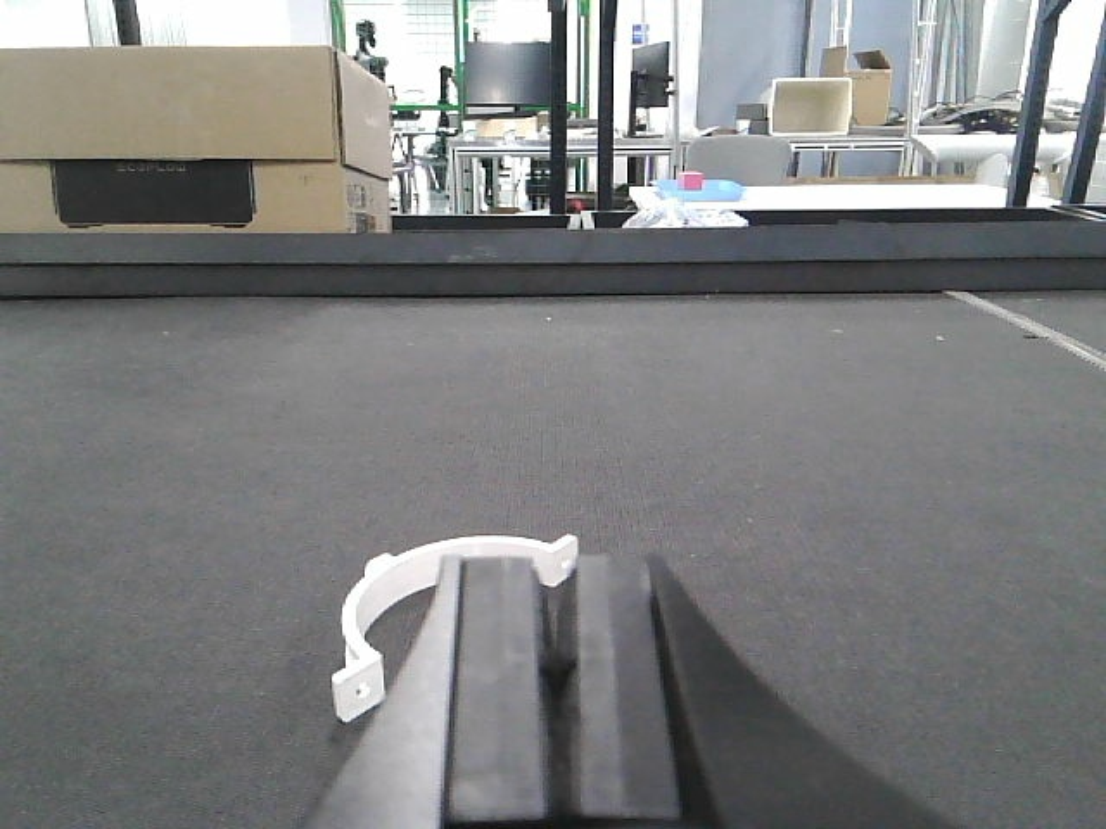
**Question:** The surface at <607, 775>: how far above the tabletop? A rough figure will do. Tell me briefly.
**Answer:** Relative to the tabletop, the height of the surface at <607, 775> is 0.18 m.

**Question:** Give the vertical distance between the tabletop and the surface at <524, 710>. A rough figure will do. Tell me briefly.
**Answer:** Relative to the tabletop, the height of the surface at <524, 710> is 0.18 m.

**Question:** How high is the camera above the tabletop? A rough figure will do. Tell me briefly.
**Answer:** The lens's height over the tabletop is 0.24 m.

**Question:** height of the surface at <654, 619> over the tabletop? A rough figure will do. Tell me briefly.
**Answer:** The surface at <654, 619> is 0.18 m above the tabletop.

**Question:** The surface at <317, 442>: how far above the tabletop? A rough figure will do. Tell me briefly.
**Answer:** Measured up from the tabletop, the surface at <317, 442> is at 0.00 m.

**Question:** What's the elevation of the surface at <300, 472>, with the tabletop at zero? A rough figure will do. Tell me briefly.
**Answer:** Relative to the tabletop, the height of the surface at <300, 472> is 0.00 m.

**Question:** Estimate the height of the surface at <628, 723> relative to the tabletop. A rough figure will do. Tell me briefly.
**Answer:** The surface at <628, 723> is 0.18 m above the tabletop.

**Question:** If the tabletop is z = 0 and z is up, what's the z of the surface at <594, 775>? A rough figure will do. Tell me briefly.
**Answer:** The surface at <594, 775> is 0.18 m above the tabletop.

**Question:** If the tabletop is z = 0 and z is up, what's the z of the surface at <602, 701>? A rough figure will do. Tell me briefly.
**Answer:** The surface at <602, 701> is 0.18 m above the tabletop.

